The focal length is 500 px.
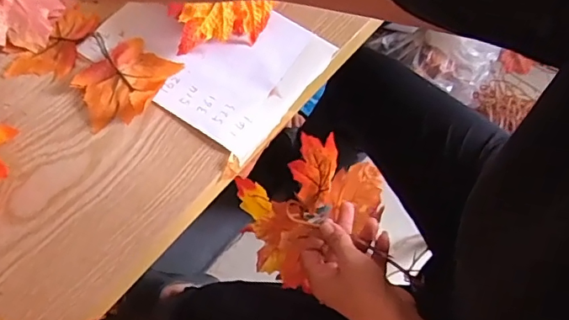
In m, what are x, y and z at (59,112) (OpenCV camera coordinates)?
(-0.185, -0.039, 0.410)

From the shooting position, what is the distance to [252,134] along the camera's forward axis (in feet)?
1.355

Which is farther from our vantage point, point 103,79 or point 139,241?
point 103,79

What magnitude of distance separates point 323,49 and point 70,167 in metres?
0.237

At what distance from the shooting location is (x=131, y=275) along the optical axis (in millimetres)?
366

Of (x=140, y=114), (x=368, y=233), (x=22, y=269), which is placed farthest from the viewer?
(x=368, y=233)

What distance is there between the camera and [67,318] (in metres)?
0.343

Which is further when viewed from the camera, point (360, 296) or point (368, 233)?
point (368, 233)

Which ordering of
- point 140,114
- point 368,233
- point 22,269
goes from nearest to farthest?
point 22,269 < point 140,114 < point 368,233

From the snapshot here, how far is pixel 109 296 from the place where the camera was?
0.357m

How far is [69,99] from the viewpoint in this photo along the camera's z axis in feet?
1.357

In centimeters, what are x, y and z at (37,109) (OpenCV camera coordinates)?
(-20.3, -4.2, 41.0)

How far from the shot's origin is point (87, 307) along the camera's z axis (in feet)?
1.149

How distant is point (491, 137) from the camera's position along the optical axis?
0.636 metres

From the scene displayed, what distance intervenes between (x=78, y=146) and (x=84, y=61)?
0.085 meters

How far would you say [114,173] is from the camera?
1.272ft

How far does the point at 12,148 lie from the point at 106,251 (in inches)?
4.56

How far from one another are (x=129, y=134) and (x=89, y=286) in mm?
121

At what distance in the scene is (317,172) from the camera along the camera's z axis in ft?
1.730

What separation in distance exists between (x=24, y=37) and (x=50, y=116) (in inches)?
3.16

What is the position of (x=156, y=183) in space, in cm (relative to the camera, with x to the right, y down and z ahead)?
(-10.0, 1.8, 38.9)

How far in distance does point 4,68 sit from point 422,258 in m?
0.568

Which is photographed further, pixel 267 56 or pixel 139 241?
pixel 267 56
